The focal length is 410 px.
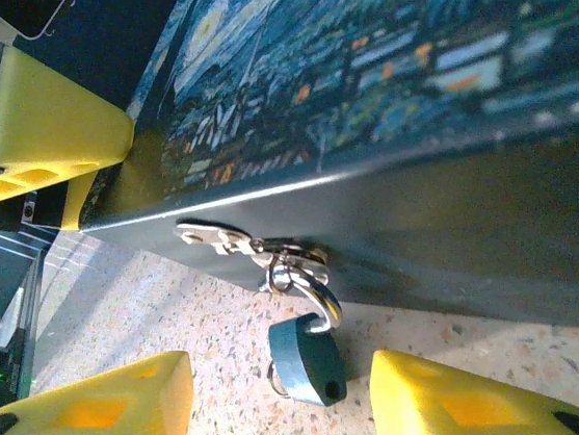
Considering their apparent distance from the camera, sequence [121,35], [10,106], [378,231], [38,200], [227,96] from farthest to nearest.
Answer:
[121,35]
[38,200]
[10,106]
[227,96]
[378,231]

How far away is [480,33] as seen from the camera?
36 mm

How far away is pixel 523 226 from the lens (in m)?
0.044

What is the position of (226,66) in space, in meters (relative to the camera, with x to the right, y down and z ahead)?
(-0.013, -0.032, 0.086)

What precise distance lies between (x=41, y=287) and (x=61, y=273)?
9.6cm

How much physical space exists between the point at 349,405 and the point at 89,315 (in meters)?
0.283

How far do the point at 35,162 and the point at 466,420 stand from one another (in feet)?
0.388

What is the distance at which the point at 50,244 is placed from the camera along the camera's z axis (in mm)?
690

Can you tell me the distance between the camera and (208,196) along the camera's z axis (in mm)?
66

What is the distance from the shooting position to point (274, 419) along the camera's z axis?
136 millimetres

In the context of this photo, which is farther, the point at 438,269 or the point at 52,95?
the point at 52,95

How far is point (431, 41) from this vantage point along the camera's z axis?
0.041m

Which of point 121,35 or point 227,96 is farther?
point 121,35

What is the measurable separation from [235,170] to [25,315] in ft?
1.979

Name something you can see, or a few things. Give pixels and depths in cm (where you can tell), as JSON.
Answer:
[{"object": "tiny blue padlock", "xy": [308, 359], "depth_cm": 11.1}, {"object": "thin wire ring", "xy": [272, 381]}]

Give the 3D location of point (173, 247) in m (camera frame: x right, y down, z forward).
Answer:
(-0.030, 0.008, 0.103)

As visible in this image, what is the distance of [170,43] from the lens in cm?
14.3

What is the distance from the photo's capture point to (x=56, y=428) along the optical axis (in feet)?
0.196
